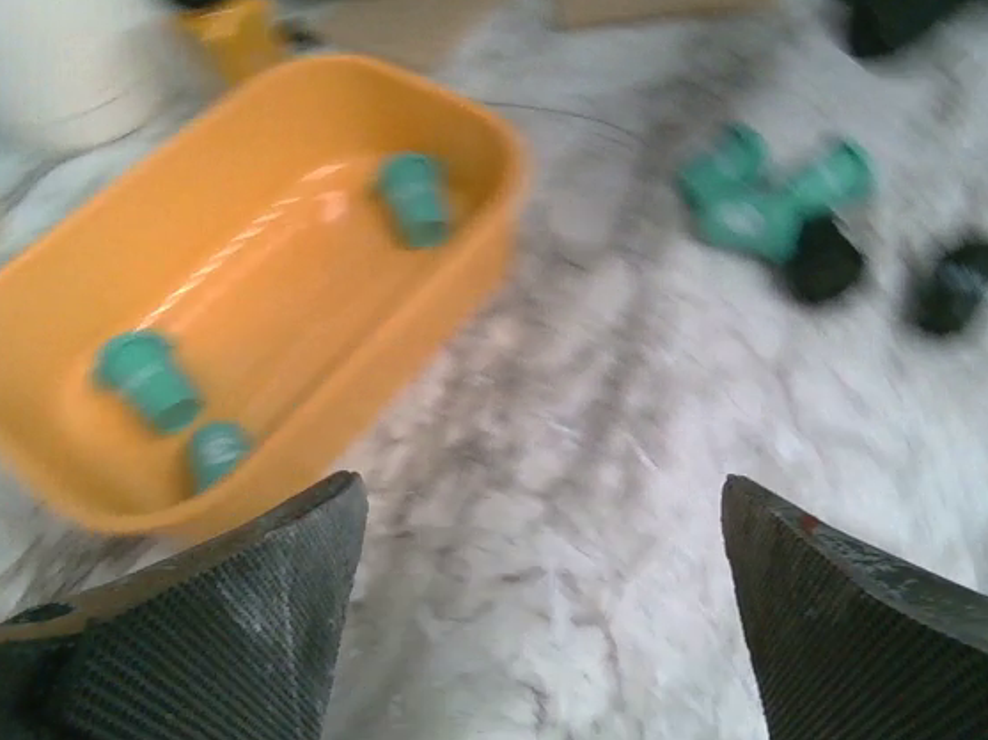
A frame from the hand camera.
### If a grasp were aimed at the exact centre of this view, on which side of the small yellow bottle at <231, 20> would the gripper close, right or left?
right

### To push the small yellow bottle at <231, 20> off the farther of the photo's left and right edges, which side of it do I poke, right or left?
left

